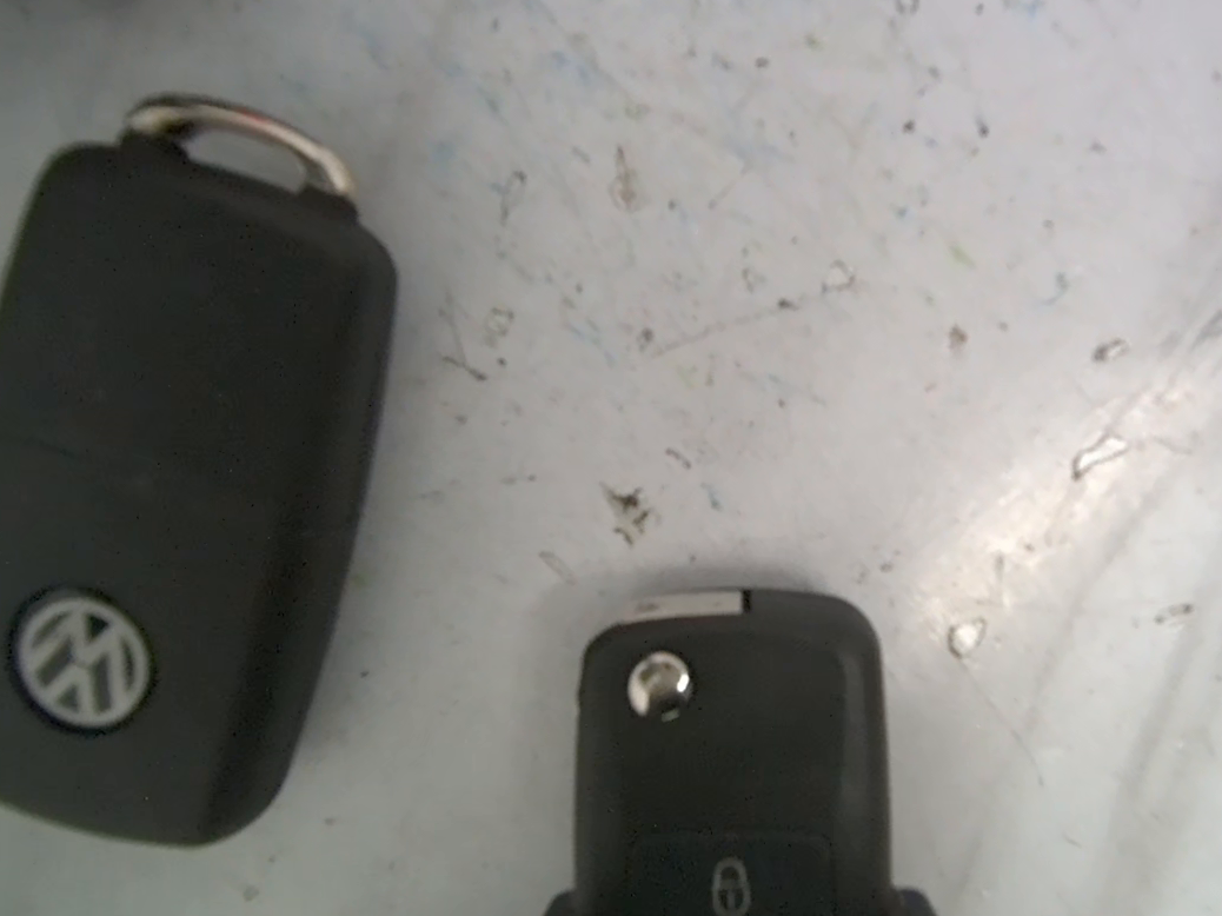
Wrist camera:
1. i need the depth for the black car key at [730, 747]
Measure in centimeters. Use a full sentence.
Measured from the camera, the black car key at [730, 747] is 7.8 centimeters away.
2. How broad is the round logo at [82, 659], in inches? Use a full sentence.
For the round logo at [82, 659], the width is 0.5 inches.
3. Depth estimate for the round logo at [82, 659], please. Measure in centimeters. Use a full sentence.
The round logo at [82, 659] appears at a camera distance of 7.3 centimeters.
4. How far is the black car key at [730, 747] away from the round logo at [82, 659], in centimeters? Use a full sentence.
From the black car key at [730, 747] to the round logo at [82, 659] it is 6.1 centimeters.
